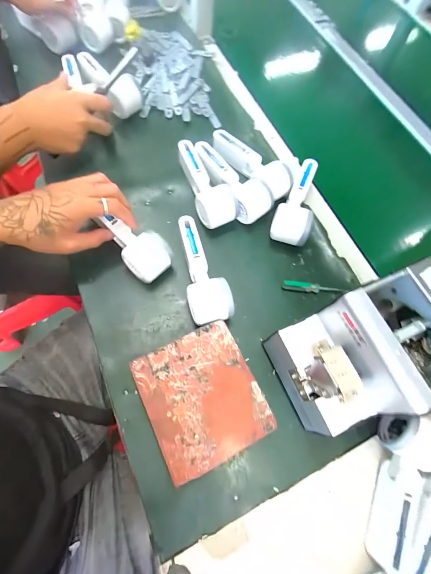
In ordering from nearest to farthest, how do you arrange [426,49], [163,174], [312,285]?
[312,285] < [163,174] < [426,49]

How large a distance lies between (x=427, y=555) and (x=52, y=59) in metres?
1.02

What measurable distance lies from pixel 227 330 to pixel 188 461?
6.03 inches

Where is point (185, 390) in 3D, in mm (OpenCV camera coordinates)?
(-35, 122, 333)

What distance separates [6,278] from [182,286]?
35.0 cm

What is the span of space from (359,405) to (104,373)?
309mm

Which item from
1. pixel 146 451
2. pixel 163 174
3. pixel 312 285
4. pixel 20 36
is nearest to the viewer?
pixel 146 451

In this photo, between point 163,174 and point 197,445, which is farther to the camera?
point 163,174

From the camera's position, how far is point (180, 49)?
2.134ft

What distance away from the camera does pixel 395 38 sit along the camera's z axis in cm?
103.6

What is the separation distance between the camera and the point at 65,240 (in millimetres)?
339

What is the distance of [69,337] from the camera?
20.06 inches

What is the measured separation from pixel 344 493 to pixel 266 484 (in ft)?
0.37

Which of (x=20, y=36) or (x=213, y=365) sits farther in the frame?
(x=20, y=36)

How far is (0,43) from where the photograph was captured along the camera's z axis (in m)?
0.62

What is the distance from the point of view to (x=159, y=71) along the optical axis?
594mm

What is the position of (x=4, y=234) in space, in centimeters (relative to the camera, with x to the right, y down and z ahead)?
(-23.7, -6.0, 31.6)

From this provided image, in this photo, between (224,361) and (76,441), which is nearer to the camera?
(224,361)

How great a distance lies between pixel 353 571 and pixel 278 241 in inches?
16.85

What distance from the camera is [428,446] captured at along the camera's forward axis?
0.34 meters

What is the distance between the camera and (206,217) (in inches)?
17.79

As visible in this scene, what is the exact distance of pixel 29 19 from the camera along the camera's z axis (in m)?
0.59

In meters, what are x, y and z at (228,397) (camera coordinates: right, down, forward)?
(0.015, 0.130, 0.333)
